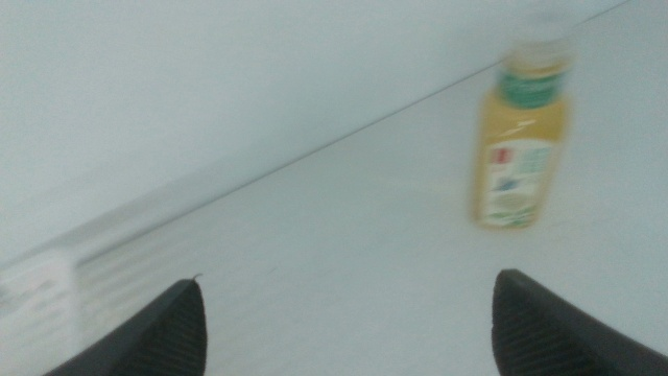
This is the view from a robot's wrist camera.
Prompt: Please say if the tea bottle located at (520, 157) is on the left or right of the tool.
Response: right

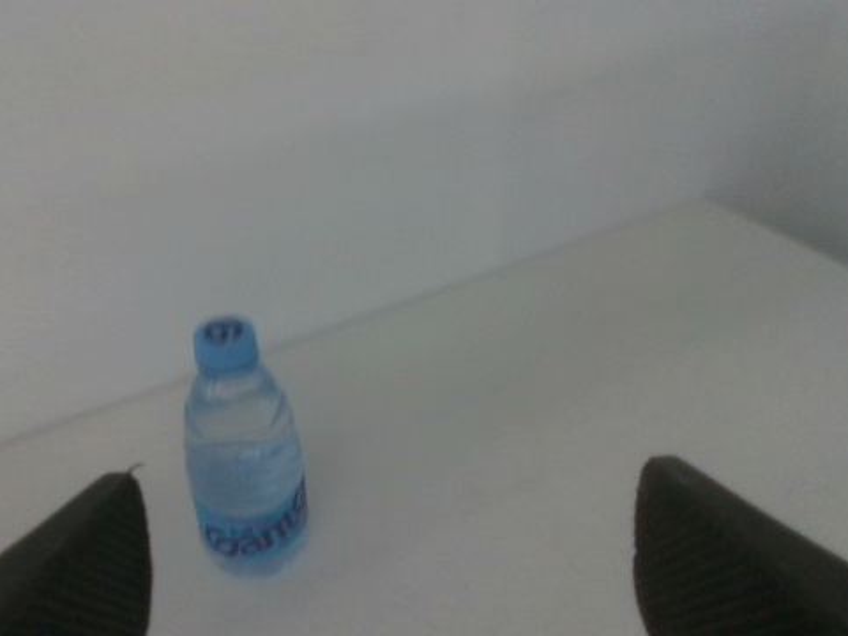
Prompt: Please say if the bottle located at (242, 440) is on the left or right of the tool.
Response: left

